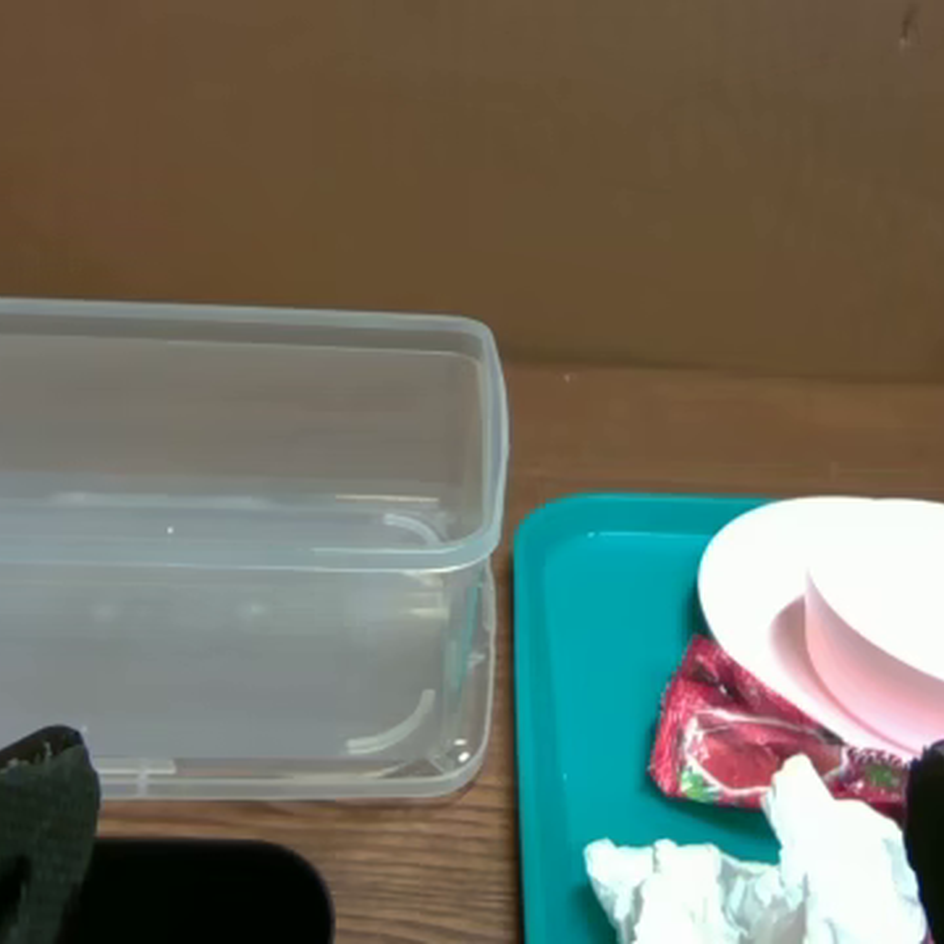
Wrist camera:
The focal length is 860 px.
(1) Which sideways error, left or right from the camera's view, does the red shiny wrapper seen at (727, 735) have when the gripper is the reference?
Solution: Right
(2) Is a small rightward camera yaw a good way to centre the white napkin seen at (688, 895)?
Solution: Yes
(3) Pushing the red shiny wrapper seen at (727, 735) from its right side in the image, would it travel toward the middle or the edge of the photo?
Solution: The middle
